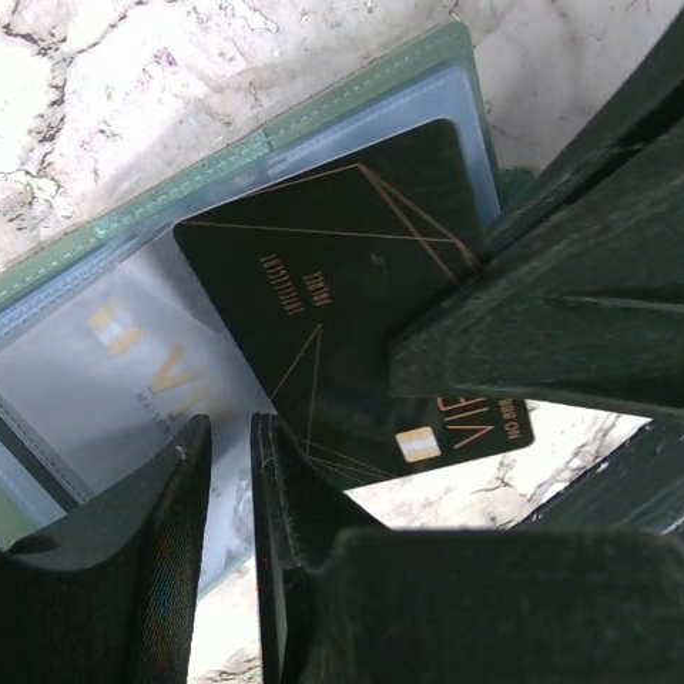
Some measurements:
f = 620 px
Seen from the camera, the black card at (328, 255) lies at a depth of 117 mm.
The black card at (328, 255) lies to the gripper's right.
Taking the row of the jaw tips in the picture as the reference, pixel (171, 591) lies below it.
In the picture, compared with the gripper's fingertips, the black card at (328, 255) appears higher.
